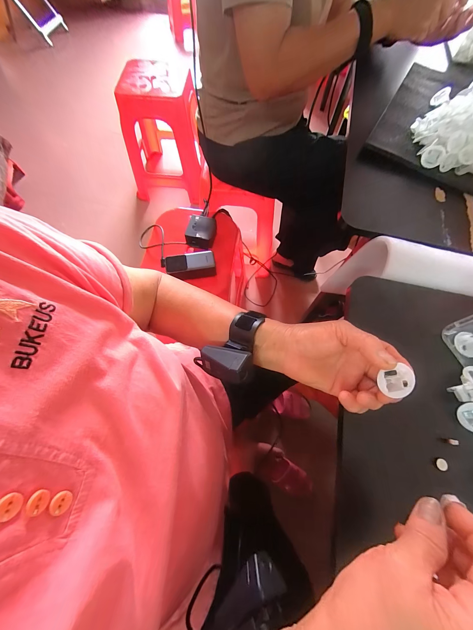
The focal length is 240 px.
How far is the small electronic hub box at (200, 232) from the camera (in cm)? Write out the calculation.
Endpoints: (201, 214), (201, 249)
Real size ≈ 9.8 cm
Size in the image = 249 - 214 = 35 px
Depth = focal length · real size / size in the image = 240 · 9.8 / 35 = 67.2 cm
